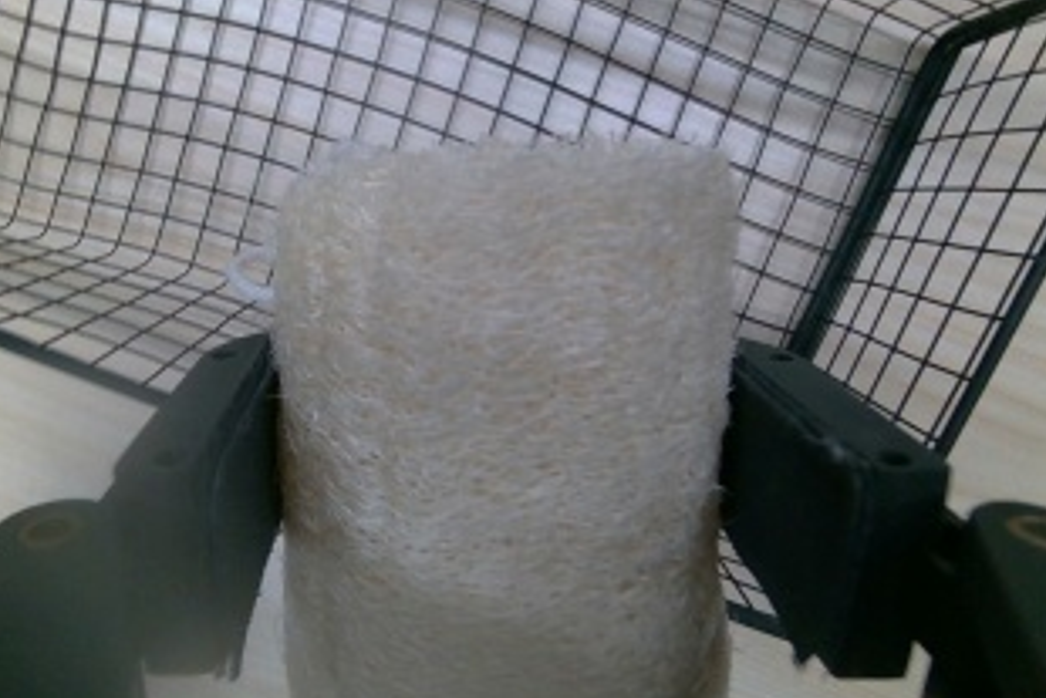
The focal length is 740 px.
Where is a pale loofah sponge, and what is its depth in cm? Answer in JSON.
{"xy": [507, 443], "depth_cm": 7.8}
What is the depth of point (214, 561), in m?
0.071
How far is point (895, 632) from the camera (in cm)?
7.1
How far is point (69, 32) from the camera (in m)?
0.234
